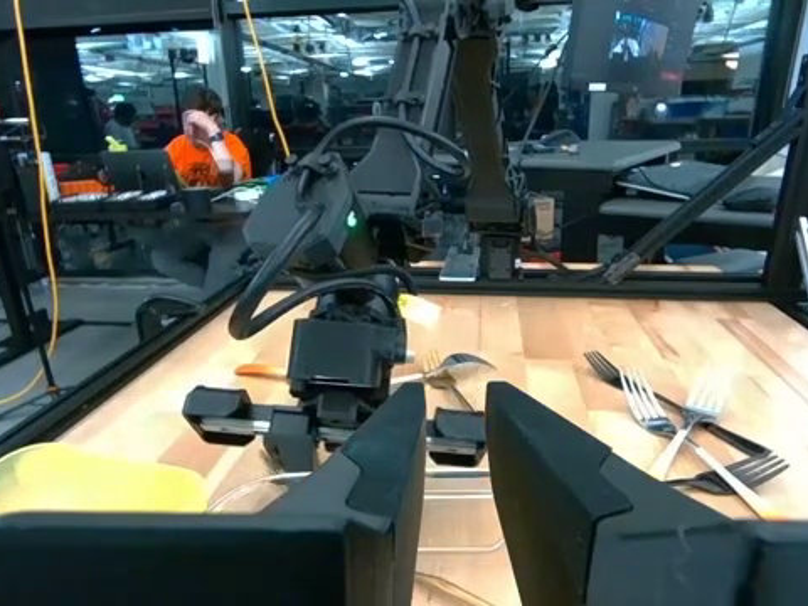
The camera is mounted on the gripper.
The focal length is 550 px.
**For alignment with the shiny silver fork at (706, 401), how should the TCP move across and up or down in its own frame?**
24.5 cm right, 17.4 cm down

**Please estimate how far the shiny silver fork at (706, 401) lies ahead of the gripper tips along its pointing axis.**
30.8 cm

